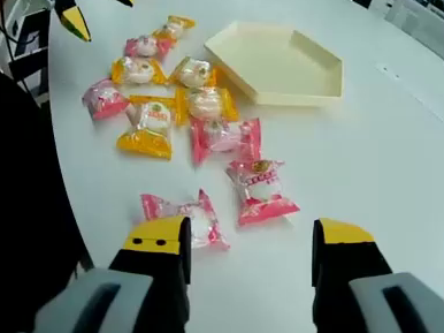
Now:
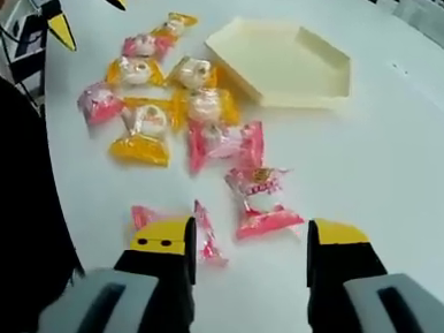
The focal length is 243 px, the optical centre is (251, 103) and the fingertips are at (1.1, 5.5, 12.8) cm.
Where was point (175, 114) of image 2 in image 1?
[178, 111]
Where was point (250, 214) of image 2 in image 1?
[250, 203]
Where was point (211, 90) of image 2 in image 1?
[211, 89]
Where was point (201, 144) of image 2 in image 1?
[203, 139]
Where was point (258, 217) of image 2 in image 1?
[257, 205]
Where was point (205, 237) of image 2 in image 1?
[209, 224]
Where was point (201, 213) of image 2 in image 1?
[206, 201]
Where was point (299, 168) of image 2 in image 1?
[293, 162]
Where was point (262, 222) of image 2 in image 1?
[262, 210]
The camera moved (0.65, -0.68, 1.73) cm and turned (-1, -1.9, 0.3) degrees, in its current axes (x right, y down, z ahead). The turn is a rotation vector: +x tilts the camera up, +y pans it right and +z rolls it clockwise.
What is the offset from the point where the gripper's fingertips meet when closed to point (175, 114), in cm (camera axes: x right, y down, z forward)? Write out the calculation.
Same point in image 1: (178, 111)
Lens distortion: small
Corrected for the turn = (178, 111) rotated by (1, 1.9, -0.3) degrees = (187, 107)
Shift in x = 187 − 175 = 12 px
Pixels from centre = 187 − 251 = -64 px
Depth = (focal length × move right − pixels from centre × move ahead) / shift = (243 × 0.65 − (-64) × 1.73) / 12 = (157.95 − (-110.72)) / 12 = 268.67 / 12 = 22.4 cm
Right of the camera ≈ -7.3 cm
Down from the camera ≈ 1.0 cm
From the fingertips = (right, down, depth) − fingertips = (-7.3, 1.0, 22.4) − (1.1, 5.5, 12.8) = (-8.4, -4.5, 9.6) cm
Would closing now pinch that exact spot? no
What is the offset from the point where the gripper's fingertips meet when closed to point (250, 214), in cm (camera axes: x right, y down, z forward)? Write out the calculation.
Same point in image 1: (250, 203)
Lens distortion: too large to triangulate
Depth ≈ 16.7 cm
Right of the camera ≈ -0.1 cm
Down from the camera ≈ 8.2 cm
From the fingertips = (right, down, depth) − fingertips = (-0.1, 8.2, 16.7) − (1.1, 5.5, 12.8) = (-1.2, 2.7, 3.9) cm
Would closing now pinch that exact spot? no
